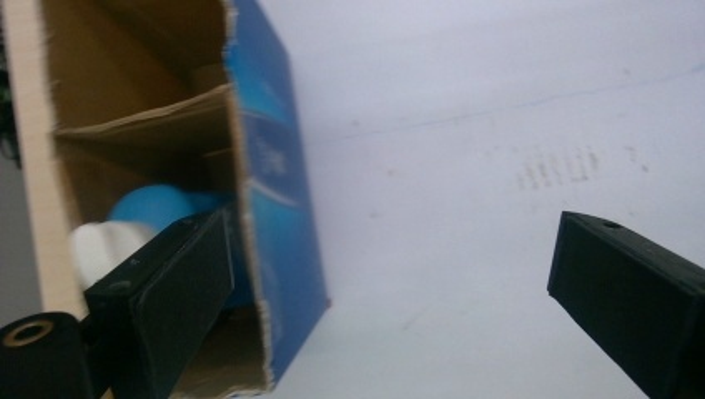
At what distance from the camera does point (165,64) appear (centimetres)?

27.5 cm, roughly.

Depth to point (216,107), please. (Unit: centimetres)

19.2 cm, roughly.

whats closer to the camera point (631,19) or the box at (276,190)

The box at (276,190) sits closer.

